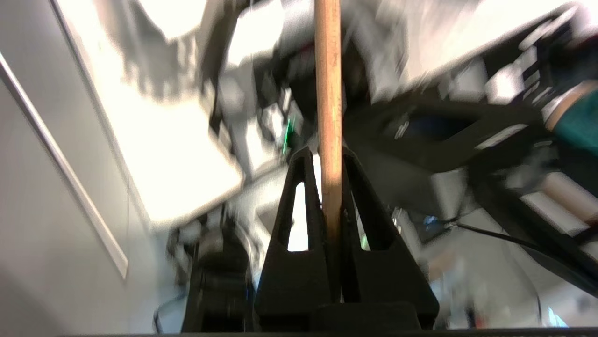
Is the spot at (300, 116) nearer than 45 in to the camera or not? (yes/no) yes
